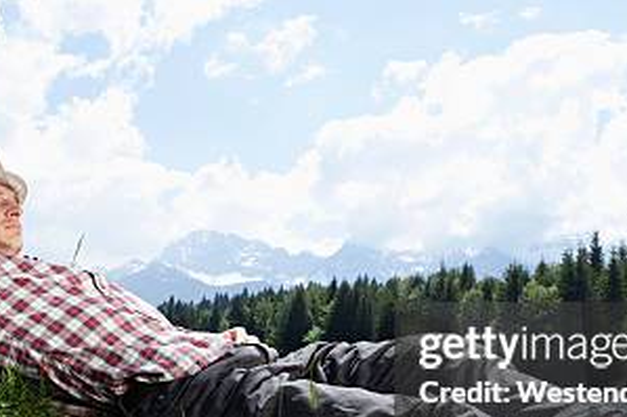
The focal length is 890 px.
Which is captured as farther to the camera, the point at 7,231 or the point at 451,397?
the point at 7,231

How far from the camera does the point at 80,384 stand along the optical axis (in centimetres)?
484

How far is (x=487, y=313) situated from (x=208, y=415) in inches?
82.6

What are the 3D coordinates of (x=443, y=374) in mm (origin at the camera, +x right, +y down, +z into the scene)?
(659, 844, 4556)

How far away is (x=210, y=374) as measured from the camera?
15.2 ft

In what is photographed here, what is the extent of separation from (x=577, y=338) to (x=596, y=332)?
0.15 m

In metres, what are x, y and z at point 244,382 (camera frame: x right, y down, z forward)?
(-0.35, 0.88, 4.48)

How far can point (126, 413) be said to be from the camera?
4.71 metres

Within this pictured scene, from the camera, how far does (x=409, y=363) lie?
4.70m

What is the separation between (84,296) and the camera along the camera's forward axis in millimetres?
5008

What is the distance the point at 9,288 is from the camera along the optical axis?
493cm

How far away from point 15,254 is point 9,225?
182 mm

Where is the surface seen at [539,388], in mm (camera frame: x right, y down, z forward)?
(1117, 893, 4448)

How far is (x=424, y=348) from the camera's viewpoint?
4683 millimetres

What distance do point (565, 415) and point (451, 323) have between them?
855 millimetres

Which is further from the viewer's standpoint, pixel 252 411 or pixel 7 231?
pixel 7 231

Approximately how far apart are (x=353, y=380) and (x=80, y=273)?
1.74 meters

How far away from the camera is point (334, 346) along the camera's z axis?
5255mm

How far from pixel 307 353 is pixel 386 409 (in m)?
1.16

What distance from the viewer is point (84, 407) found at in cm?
484
